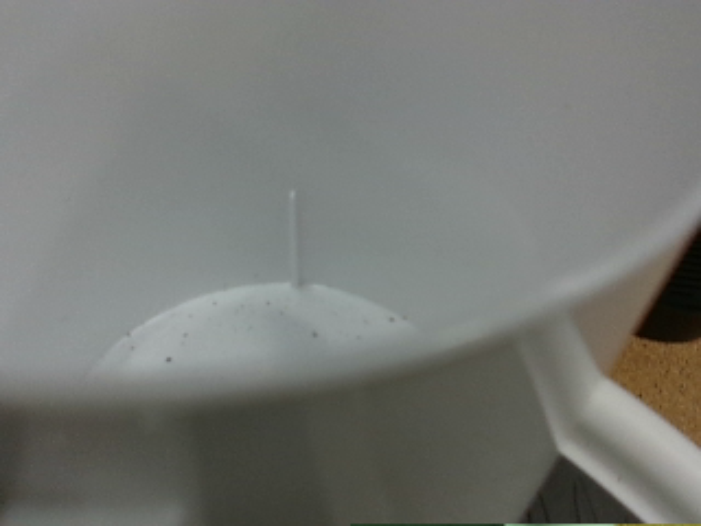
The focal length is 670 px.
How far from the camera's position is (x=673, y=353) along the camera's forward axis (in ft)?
1.299

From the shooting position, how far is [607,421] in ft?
0.436

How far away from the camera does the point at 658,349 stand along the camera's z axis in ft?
1.300

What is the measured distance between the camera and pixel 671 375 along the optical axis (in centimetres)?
38.5

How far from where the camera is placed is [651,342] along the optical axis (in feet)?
1.308

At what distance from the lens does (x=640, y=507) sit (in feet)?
0.423

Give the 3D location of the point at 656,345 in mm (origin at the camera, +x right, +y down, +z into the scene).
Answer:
(173, 49, 398)

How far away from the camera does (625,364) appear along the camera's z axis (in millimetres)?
384

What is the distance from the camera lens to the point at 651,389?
0.376 metres

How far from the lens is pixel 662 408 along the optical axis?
36.9cm
